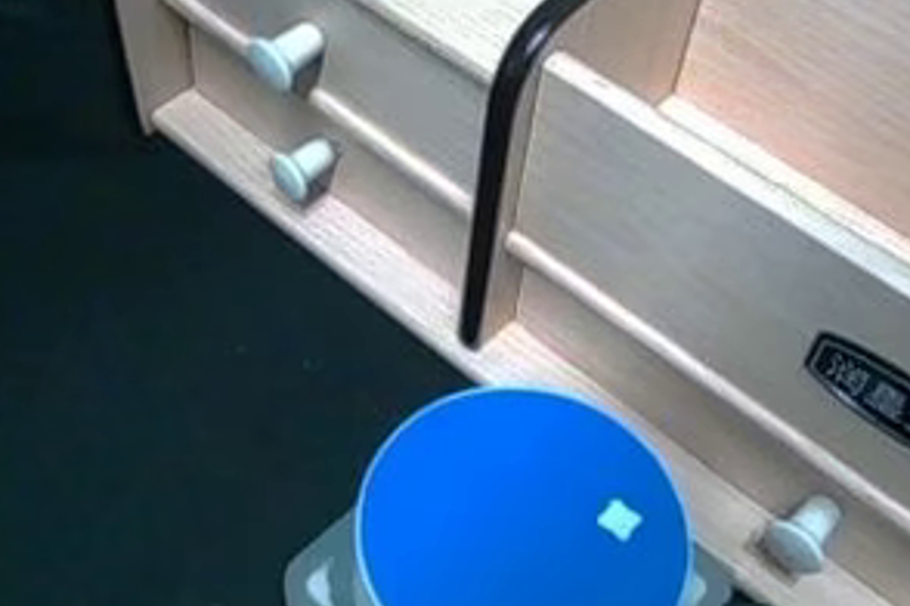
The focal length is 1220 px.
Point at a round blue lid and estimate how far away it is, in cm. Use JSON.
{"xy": [524, 542], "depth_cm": 19.1}
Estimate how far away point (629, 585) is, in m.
0.19
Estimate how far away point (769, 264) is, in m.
0.20
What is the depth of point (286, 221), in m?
0.30
